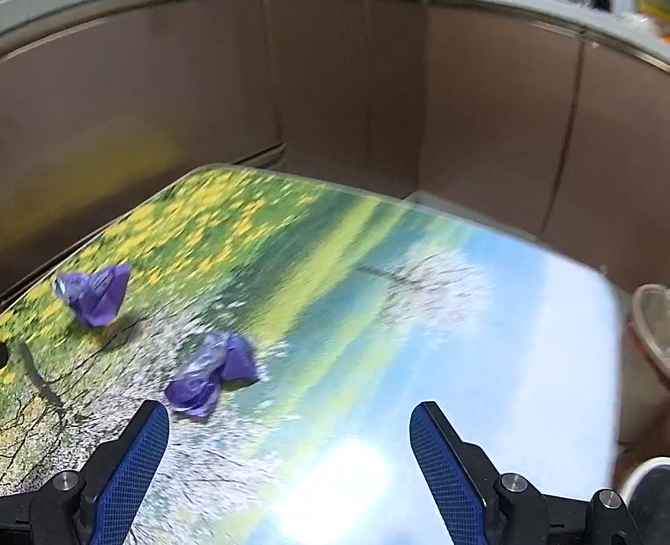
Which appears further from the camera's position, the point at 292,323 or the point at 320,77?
the point at 320,77

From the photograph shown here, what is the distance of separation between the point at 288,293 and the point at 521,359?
0.201m

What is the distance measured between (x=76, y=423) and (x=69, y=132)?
37.6 cm

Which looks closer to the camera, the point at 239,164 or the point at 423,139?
the point at 239,164

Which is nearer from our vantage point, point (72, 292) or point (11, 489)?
point (11, 489)

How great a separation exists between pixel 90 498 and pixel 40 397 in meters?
0.260

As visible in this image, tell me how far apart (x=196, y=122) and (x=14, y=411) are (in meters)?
0.480

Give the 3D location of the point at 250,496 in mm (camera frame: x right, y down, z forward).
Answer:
(-46, 129, 182)

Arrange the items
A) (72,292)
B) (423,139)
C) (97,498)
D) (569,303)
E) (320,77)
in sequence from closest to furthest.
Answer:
(97,498), (72,292), (569,303), (320,77), (423,139)

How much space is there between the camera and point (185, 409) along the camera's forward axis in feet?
0.714

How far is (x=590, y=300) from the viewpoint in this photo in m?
0.301

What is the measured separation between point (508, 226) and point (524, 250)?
807mm

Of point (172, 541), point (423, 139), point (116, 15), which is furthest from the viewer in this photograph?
point (423, 139)

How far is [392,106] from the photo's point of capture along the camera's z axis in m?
0.925

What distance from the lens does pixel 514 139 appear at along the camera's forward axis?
91.6 cm

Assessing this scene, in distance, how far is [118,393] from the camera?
23.3 cm

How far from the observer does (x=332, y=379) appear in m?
0.247

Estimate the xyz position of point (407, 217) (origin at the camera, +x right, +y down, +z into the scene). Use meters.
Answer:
(0.081, -0.061, 0.403)

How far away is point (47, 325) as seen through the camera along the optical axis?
0.938 ft

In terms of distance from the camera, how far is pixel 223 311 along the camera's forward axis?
299 millimetres

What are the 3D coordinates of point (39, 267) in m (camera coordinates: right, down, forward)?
(-0.415, -0.019, 0.402)

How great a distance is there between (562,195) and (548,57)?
1.260 ft

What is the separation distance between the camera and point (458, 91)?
95.2 cm
